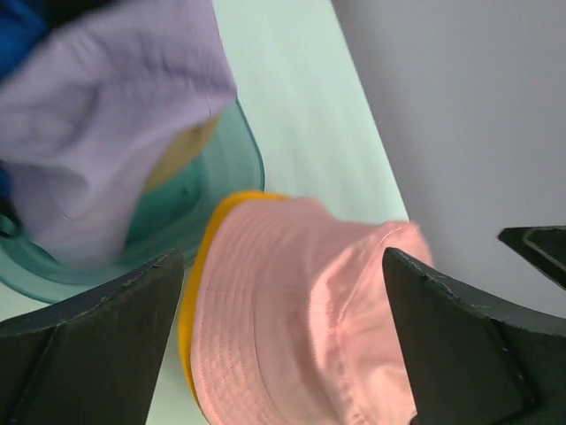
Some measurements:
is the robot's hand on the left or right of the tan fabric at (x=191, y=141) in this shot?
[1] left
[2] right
[2]

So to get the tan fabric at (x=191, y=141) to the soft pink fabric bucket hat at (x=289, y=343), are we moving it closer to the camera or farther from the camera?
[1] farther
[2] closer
[2]

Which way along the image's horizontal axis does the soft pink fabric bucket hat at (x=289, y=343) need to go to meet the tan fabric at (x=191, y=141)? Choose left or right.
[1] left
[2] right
[1]

